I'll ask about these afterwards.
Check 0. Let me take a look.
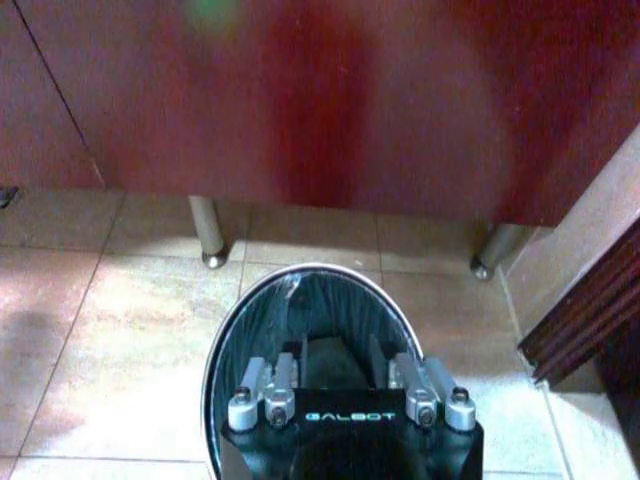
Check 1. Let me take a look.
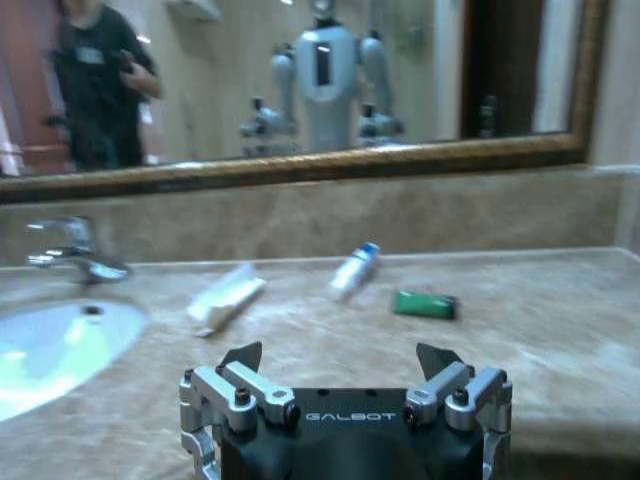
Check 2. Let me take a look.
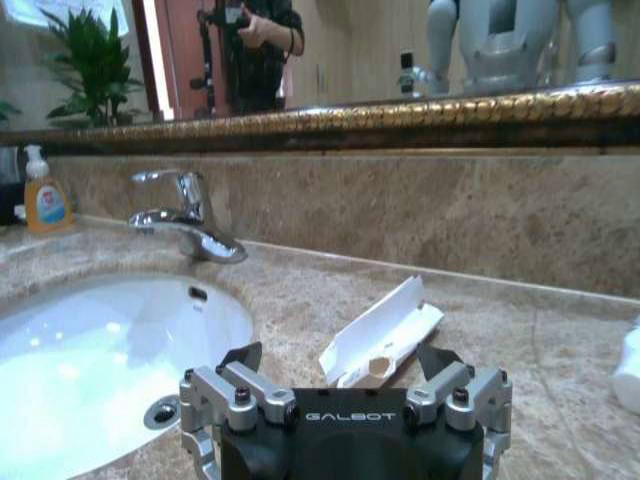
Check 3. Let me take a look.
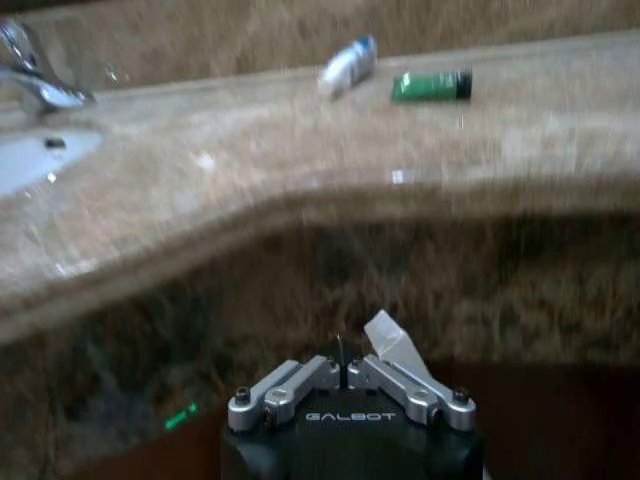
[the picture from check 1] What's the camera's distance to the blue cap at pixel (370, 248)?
Somewhere near 25.1 inches.
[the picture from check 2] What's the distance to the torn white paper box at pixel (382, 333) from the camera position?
It's about 12.1 inches away.
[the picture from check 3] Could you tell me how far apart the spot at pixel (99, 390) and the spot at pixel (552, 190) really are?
Approximately 17.0 inches.
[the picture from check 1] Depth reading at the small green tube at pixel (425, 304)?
The camera is 19.9 inches from the small green tube at pixel (425, 304).
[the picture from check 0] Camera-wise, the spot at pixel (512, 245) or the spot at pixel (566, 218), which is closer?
The spot at pixel (566, 218) is nearer the lens.
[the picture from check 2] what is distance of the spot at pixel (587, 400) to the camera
That's 10.1 inches.
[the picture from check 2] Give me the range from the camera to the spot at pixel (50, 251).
About 27.8 inches.
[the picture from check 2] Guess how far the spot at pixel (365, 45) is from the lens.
I'd say 102.4 inches.
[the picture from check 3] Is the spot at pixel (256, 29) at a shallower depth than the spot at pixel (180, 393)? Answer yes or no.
no
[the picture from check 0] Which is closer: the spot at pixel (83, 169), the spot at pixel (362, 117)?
I'd say the spot at pixel (362, 117).
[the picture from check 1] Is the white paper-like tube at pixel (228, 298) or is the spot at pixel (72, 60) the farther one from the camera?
The spot at pixel (72, 60) is farther.
